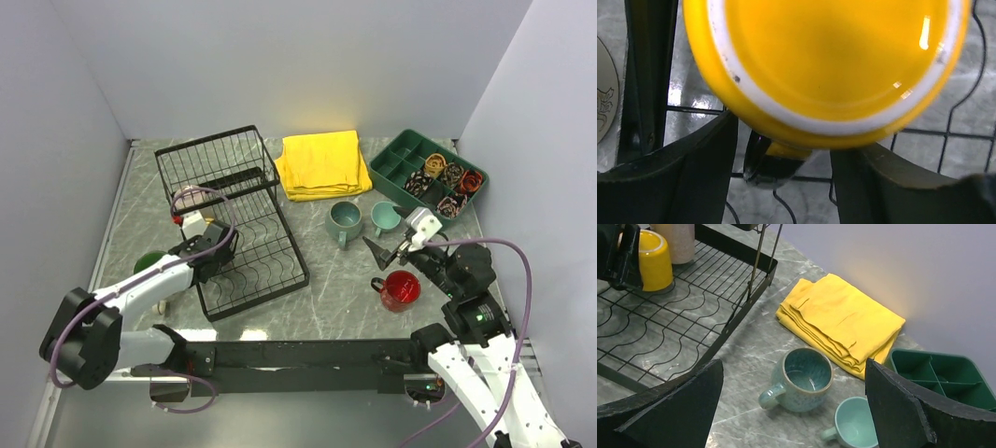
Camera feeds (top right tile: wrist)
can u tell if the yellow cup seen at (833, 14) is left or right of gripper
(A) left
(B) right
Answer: (B)
